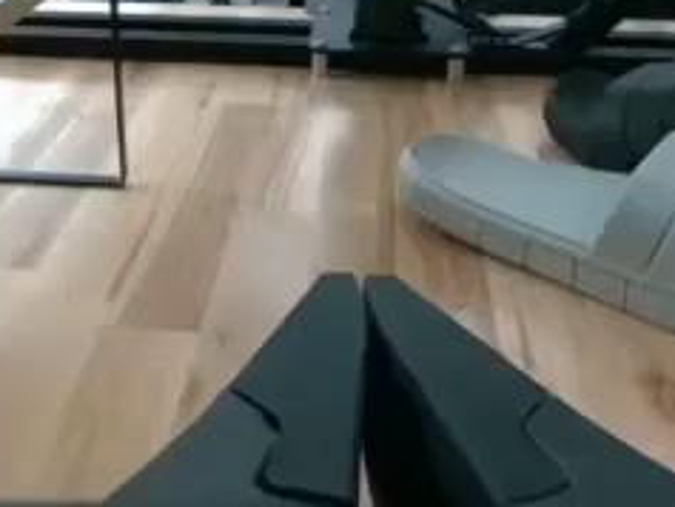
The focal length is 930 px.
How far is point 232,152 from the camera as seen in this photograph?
0.59 m

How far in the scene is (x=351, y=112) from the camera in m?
0.66

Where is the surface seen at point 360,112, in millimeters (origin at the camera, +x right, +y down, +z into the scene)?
(16, -102, 664)

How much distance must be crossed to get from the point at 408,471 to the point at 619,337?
0.37 metres

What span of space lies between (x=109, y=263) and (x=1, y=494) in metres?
0.16

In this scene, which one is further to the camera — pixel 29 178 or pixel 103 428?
pixel 29 178

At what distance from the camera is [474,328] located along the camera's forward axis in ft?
1.41

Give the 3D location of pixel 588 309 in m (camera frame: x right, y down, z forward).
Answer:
(0.117, 0.025, 0.446)

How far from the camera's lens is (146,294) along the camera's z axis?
44.4 cm

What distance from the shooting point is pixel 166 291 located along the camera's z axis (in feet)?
1.47

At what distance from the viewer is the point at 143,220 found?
50.7 cm

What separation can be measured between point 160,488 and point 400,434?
0.03 meters

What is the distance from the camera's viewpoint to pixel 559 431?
70 mm

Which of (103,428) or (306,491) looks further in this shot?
(103,428)

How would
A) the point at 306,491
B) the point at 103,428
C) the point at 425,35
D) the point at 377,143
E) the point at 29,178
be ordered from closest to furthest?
the point at 306,491, the point at 103,428, the point at 29,178, the point at 377,143, the point at 425,35

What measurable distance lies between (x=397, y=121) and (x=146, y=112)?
0.18m

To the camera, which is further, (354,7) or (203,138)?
(354,7)

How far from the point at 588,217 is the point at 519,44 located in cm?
32.5

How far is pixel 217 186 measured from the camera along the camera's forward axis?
55.0cm

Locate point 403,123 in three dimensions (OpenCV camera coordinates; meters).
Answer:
(0.045, -0.091, 0.643)

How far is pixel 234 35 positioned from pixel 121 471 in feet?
1.64

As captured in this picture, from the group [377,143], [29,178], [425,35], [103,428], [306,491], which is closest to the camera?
[306,491]

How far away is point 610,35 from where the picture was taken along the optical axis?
77.2 centimetres
